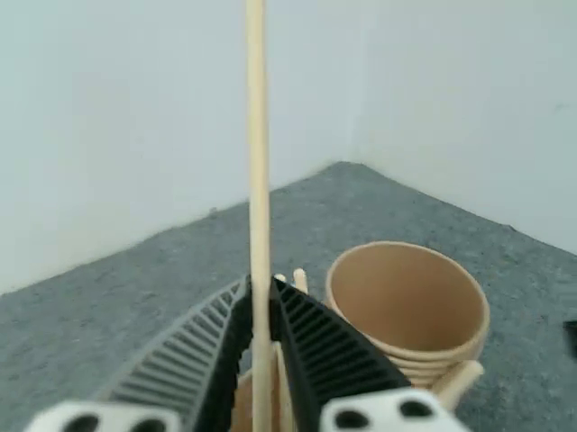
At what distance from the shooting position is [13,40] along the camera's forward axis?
1.171ft

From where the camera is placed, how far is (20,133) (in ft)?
1.309

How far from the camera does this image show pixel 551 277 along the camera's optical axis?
1.598ft

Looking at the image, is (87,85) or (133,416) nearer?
(133,416)

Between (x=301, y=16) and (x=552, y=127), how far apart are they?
0.354m

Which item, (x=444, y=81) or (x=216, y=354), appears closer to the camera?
(x=216, y=354)

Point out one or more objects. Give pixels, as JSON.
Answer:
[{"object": "chopstick", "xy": [257, 135]}]

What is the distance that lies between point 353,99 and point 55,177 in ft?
1.558

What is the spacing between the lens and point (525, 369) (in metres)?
0.371

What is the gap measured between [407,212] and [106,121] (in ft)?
1.244

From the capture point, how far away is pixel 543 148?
541 mm

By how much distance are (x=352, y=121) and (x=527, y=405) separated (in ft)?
1.662

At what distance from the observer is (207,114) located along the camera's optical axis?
20.81 inches

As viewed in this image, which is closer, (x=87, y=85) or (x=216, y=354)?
(x=216, y=354)

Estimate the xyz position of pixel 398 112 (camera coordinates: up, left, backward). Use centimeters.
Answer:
(15.9, -19.2, -66.0)

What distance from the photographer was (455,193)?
0.639 meters

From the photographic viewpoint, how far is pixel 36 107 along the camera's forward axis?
15.62 inches

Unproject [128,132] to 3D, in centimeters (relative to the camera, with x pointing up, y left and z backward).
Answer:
(9.1, 17.3, -47.1)
